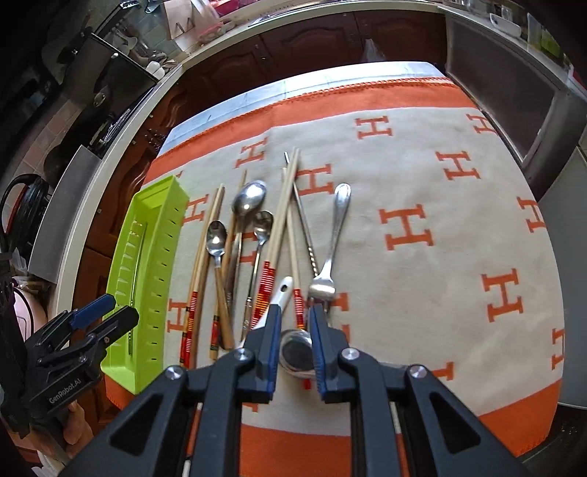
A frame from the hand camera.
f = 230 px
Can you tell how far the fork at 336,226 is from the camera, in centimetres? That's 21.1 centimetres.
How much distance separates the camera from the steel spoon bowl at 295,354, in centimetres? 16.3 centimetres.
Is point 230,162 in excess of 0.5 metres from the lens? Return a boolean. False
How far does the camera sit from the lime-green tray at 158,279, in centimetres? It's about 24.4 centimetres away.
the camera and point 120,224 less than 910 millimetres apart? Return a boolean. True
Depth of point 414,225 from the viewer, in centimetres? The camera is 18.8 centimetres from point 414,225.
